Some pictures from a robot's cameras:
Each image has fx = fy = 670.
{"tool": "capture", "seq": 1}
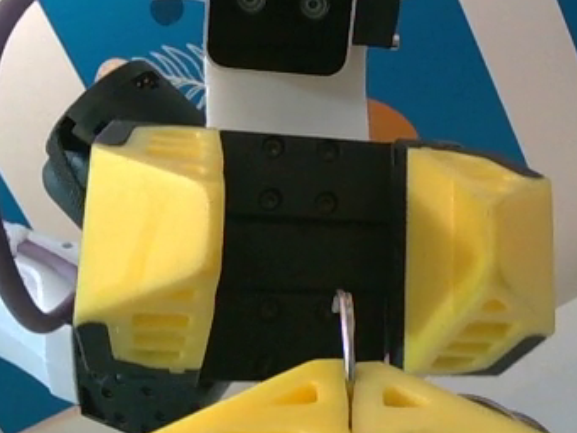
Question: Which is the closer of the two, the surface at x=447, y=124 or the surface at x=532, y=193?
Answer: the surface at x=532, y=193

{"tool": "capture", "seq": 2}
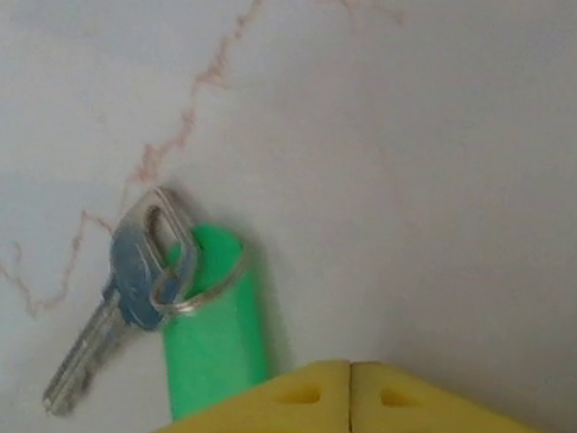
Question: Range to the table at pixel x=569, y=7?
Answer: 3.4 in

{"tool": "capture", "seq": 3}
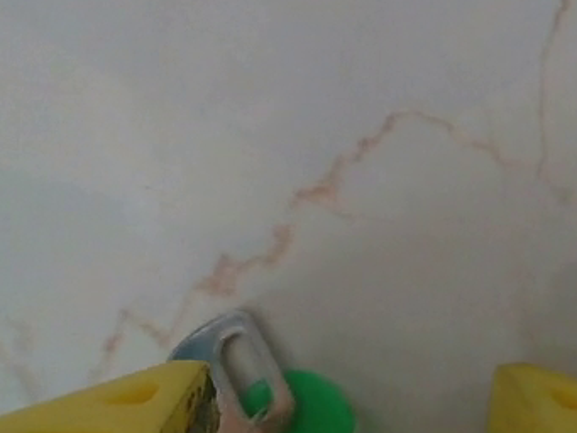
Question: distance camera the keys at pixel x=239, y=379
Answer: 4.4 in

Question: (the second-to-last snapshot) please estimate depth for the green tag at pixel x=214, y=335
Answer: 4.4 in

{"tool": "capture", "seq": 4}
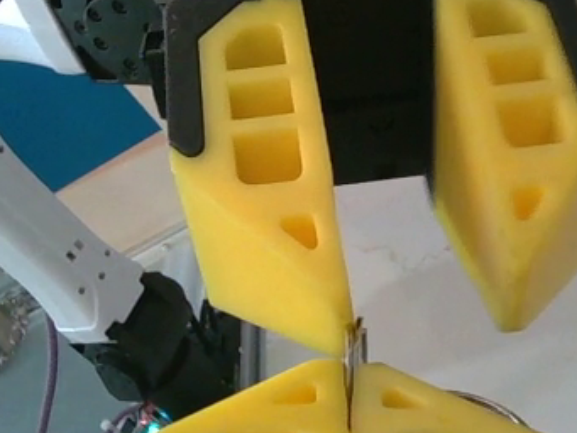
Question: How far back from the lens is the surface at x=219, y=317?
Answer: 25.8 in

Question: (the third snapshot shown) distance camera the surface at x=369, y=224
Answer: 4.3 in

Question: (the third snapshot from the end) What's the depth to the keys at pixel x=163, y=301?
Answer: 4.6 in

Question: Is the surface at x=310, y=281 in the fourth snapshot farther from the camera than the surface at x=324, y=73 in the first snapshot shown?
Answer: no

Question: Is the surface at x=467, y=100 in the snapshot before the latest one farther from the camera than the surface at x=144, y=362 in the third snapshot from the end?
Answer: no

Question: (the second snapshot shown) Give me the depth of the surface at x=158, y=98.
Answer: 5.3 in

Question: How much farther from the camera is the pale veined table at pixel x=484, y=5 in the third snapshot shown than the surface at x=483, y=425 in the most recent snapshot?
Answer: 1.3 in

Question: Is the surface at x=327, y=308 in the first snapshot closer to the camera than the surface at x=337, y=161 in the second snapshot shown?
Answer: no

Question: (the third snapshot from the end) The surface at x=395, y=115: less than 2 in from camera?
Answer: no

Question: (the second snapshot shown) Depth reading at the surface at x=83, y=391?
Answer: 5.4 in

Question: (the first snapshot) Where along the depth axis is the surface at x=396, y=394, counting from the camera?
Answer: 3.3 in

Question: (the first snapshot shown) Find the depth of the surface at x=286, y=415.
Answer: 3.0 in

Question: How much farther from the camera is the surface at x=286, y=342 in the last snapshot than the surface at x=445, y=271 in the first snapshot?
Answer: 19.2 in

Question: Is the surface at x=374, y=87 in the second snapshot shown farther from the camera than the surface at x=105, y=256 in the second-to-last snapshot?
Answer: no

